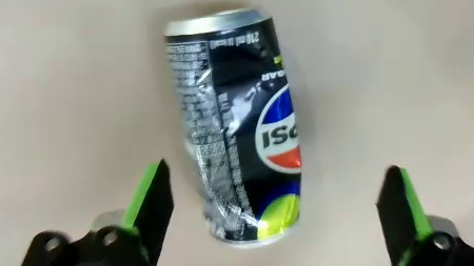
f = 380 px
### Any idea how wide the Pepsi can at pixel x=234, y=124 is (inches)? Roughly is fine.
approximately 2 in

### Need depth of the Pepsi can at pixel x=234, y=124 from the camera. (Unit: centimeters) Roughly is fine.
approximately 17 cm

